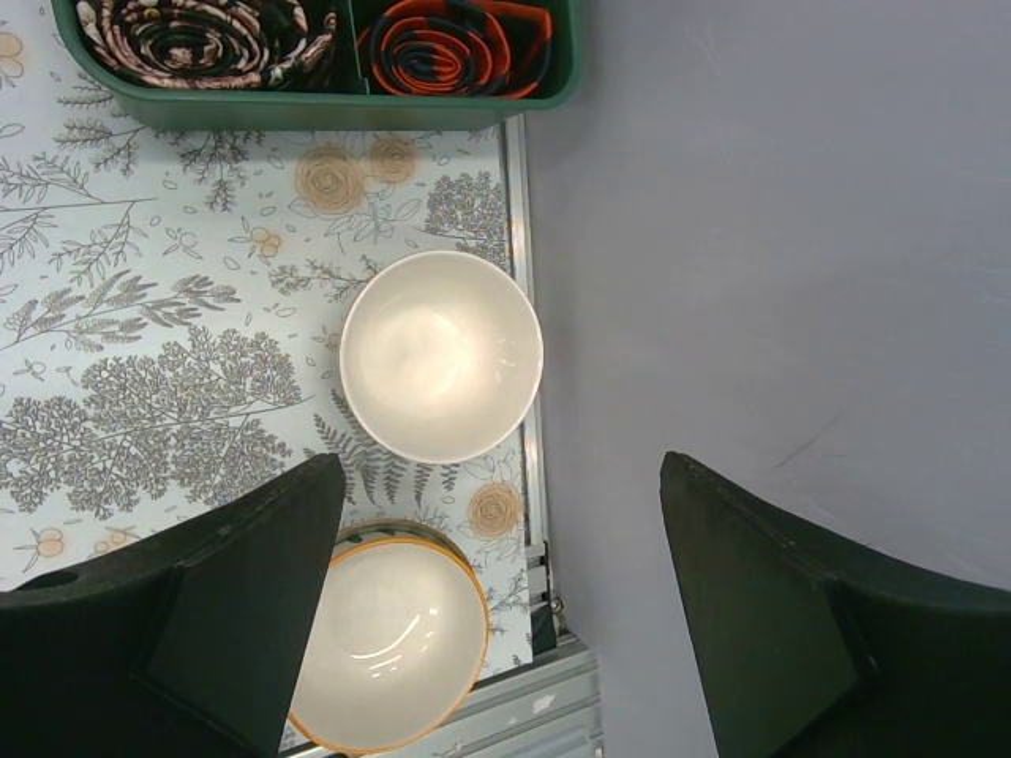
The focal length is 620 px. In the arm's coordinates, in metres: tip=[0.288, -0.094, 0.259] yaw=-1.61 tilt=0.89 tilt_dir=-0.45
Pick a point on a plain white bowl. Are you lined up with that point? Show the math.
Plain white bowl: at (439, 340)
Going straight down, the gripper lands at: (341, 397)
Error right in the image ~ 0.074 m
Error up in the image ~ 0.029 m
Image right, in the arm's axes = (cos(yaw), sin(yaw)) = (cos(-1.61), sin(-1.61)) = (-0.039, -0.999)
Image up, in the arm's axes = (-sin(yaw), cos(yaw)) = (0.999, -0.039)
Move = error right * image right + error up * image up = 0.074 * (-0.039, -0.999) + 0.029 * (0.999, -0.039) = (0.026, -0.075) m
New position = tip + move = (0.288, -0.094) + (0.026, -0.075) = (0.314, -0.169) m
Length of the move = sqrt(0.026**2 + (-0.075)**2) = 0.079 m
Lined up (within 0.02 m)? 0.079 >= 0.02, so no
